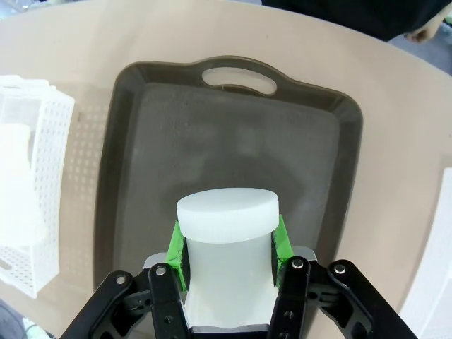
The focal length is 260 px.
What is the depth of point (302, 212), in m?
0.288
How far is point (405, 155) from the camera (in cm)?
27.7
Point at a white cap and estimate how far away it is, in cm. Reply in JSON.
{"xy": [223, 215], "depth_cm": 11.9}
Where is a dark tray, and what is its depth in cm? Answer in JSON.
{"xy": [182, 137], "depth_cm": 29.3}
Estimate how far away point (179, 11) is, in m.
0.289
